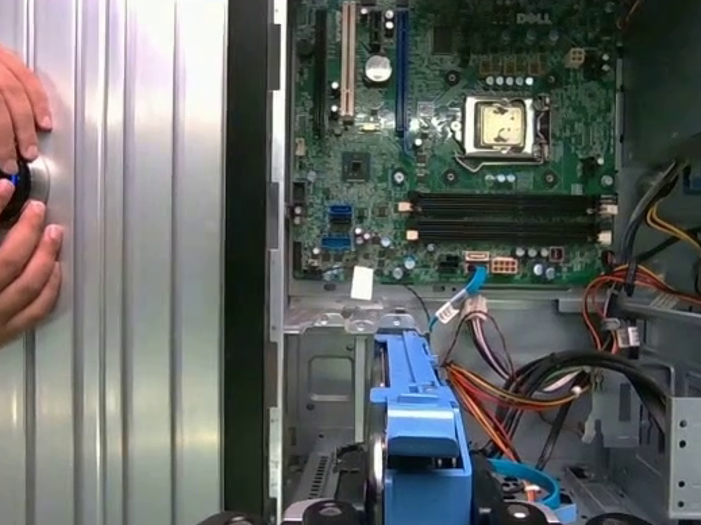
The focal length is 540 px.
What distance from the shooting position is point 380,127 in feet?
1.347

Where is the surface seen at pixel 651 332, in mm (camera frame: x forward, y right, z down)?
(342, 199, 46)

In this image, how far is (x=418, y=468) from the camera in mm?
128

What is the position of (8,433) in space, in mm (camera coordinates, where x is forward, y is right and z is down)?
(444, -279, 140)

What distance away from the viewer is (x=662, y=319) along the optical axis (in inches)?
12.86

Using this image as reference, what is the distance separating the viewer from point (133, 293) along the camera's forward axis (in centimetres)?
44.0

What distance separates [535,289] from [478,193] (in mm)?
88

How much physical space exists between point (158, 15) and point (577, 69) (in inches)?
13.14

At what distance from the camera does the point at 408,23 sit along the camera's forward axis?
0.406 metres

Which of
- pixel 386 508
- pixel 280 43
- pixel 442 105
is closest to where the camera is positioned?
pixel 386 508

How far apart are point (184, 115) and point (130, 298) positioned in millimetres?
155

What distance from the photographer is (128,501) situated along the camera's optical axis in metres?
0.442

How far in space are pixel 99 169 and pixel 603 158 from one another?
0.395 metres

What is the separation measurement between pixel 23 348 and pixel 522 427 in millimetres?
408

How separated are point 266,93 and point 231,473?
183 millimetres

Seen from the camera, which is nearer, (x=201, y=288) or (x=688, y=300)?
(x=688, y=300)

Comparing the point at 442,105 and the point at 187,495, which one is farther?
the point at 187,495

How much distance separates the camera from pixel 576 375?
38.4 centimetres

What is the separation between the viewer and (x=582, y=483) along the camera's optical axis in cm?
39.0

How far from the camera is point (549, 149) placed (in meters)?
0.400

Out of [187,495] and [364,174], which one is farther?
[187,495]

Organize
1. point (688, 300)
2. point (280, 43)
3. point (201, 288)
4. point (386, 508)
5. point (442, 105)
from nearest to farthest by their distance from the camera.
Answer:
point (386, 508) → point (280, 43) → point (688, 300) → point (442, 105) → point (201, 288)

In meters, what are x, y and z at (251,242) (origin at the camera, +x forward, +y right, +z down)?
(0.258, -0.047, -0.010)
